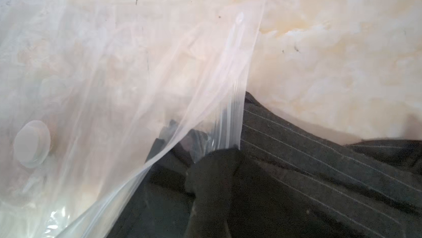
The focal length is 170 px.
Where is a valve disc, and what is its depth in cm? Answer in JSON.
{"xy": [32, 144], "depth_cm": 23.0}
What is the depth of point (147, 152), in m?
0.185
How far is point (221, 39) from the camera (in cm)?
18.3
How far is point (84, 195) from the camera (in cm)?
19.7
